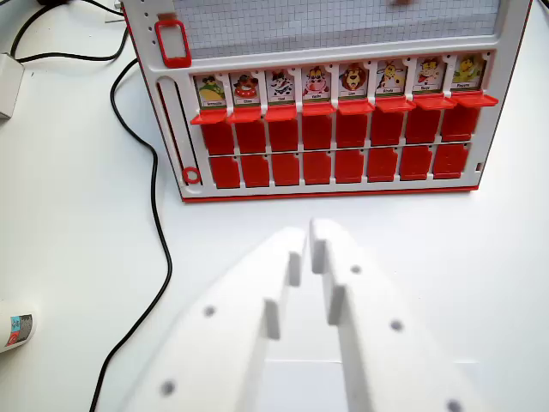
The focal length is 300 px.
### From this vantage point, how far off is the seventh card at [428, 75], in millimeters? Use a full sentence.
The seventh card at [428, 75] has a depth from the camera of 247 mm.

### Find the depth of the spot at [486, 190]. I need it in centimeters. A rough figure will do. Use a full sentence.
The camera sees the spot at [486, 190] at a depth of 30 cm.

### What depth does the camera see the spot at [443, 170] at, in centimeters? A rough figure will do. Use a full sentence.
The spot at [443, 170] appears at a camera distance of 29 cm.

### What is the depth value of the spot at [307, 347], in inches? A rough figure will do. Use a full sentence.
The estimated depth of the spot at [307, 347] from the camera is 11 in.

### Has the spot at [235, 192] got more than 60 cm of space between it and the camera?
no

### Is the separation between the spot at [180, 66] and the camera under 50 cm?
yes

